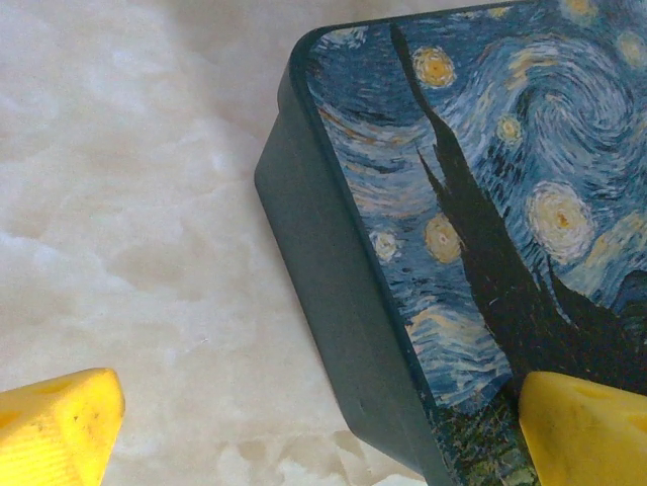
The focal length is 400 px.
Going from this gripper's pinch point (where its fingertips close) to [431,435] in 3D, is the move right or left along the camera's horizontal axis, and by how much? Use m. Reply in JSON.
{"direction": "right", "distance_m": 0.025}

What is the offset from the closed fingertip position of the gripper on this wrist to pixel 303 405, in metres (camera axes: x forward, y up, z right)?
(0.058, -0.027, -0.006)

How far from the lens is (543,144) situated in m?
0.113

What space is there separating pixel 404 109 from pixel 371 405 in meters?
0.085

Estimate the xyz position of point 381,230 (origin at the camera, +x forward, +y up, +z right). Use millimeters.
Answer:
(93, 4, 15)

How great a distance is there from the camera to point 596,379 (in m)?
0.100

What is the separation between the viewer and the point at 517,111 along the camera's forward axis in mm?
112

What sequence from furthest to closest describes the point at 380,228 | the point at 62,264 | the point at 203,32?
the point at 203,32, the point at 62,264, the point at 380,228

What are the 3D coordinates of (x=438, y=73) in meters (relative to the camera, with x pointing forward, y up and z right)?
(0.106, 0.046, 0.032)

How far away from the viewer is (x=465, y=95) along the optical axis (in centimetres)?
10.7

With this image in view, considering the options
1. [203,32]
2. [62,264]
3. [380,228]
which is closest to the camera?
[380,228]

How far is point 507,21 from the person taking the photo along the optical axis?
11.8 centimetres

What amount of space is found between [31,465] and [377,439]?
94 mm

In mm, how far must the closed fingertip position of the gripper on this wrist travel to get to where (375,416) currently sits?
36

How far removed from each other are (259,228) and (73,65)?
95mm

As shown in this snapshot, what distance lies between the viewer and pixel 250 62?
0.573 ft

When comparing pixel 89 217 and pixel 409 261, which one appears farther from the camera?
pixel 89 217

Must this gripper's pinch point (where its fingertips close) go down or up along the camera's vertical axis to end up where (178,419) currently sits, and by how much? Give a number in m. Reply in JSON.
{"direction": "down", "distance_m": 0.026}

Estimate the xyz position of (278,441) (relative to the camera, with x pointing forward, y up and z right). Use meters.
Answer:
(0.146, -0.072, -0.014)

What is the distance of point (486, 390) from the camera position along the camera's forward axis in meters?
0.091

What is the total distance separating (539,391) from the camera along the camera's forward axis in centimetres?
8.7

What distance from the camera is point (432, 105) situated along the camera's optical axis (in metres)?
0.103

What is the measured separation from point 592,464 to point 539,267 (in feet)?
0.156

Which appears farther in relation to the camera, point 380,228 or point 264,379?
point 264,379

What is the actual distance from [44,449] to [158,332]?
72mm

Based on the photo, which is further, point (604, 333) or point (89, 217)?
point (89, 217)
